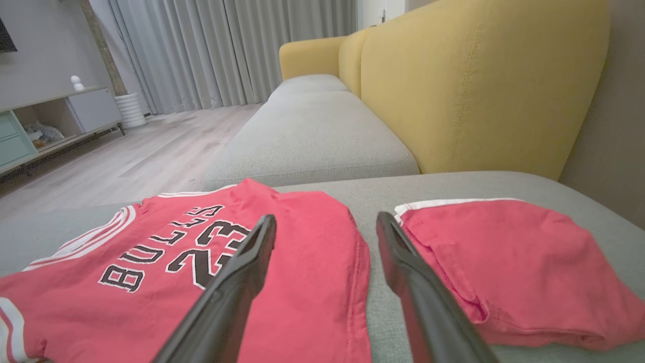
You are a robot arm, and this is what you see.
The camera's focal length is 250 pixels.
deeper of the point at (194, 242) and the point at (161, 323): point at (194, 242)
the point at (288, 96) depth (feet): 5
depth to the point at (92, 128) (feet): 7
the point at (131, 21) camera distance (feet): 9
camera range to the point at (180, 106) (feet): 11
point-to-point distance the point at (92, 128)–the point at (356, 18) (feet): 10
